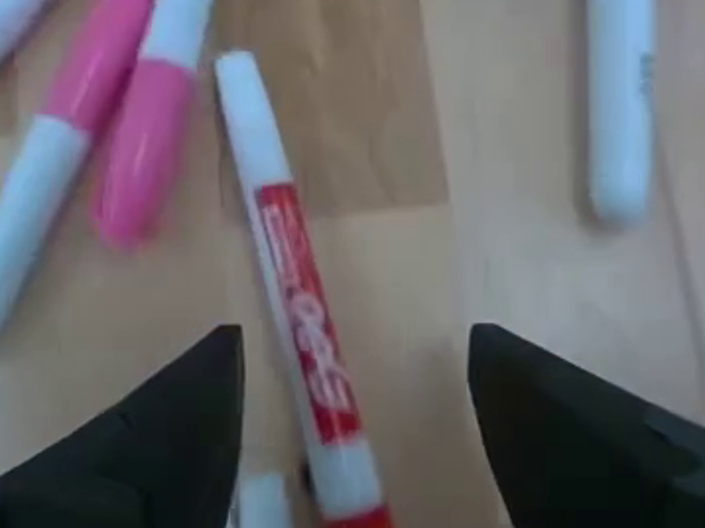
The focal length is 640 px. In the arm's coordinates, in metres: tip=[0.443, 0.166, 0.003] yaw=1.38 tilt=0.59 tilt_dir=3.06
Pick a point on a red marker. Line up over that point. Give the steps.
Red marker: pixel (308, 351)
Where the gripper would land: (356, 350)
Error right in the image ≈ -0.009 m
Error up in the image ≈ -0.001 m
Image right, in the arm's axes = (cos(yaw), sin(yaw)) = (cos(1.38), sin(1.38)) = (0.190, 0.982)
Image up, in the arm's axes = (-sin(yaw), cos(yaw)) = (-0.982, 0.190)
Move = error right * image right + error up * image up = -0.009 * (0.190, 0.982) + (-0.001) * (-0.982, 0.190) = (-0.001, -0.009) m
New position = tip + move = (0.443, 0.166) + (-0.001, -0.009) = (0.442, 0.157) m
Distance to move = sqrt((-0.001)^2 + (-0.009)^2) = 0.009 m
Lined up already (within 0.02 m)? 0.009 < 0.02, so yes
